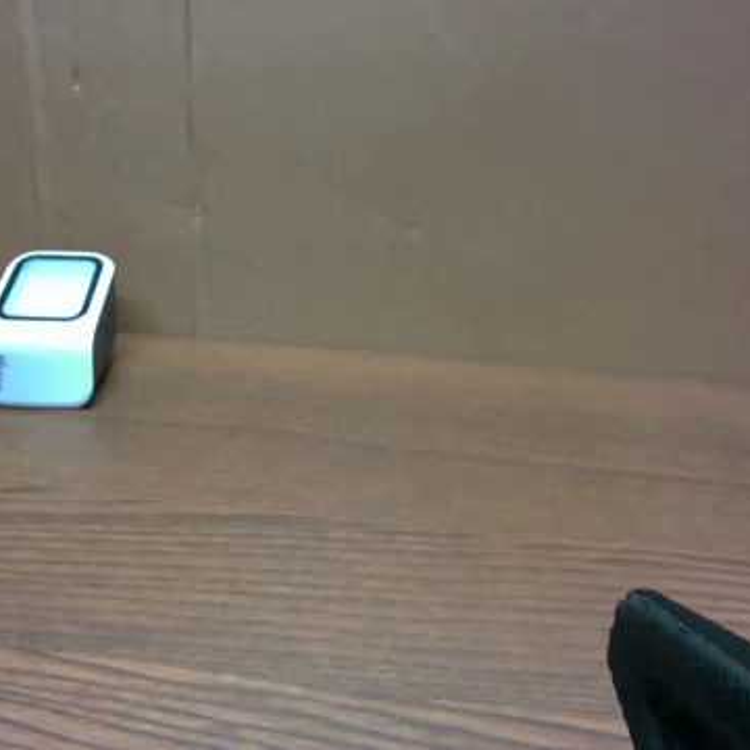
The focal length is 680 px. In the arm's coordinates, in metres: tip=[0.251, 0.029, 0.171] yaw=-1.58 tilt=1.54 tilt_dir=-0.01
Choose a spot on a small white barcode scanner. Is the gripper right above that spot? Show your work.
Small white barcode scanner: pixel (42, 342)
Spot straight below the gripper: below the picture
Offset right in the picture: about -0.179 m
Offset up in the picture: about 0.379 m
Picture right, in the arm's axes = (cos(yaw), sin(yaw)) = (cos(-1.58), sin(-1.58)) = (-0.009, -1.000)
Picture up, in the arm's axes = (-sin(yaw), cos(yaw)) = (1.000, -0.009)
Move = offset right * picture right + offset up * picture up = -0.179 * (-0.009, -1.000) + 0.379 * (1.000, -0.009) = (0.381, 0.176) m
New position = tip + move = (0.251, 0.029) + (0.381, 0.176) = (0.632, 0.205) m
Length of the move = sqrt(0.381^2 + 0.176^2) = 0.420 m
Lined up (within 0.02 m)? 0.420 >= 0.02, so no
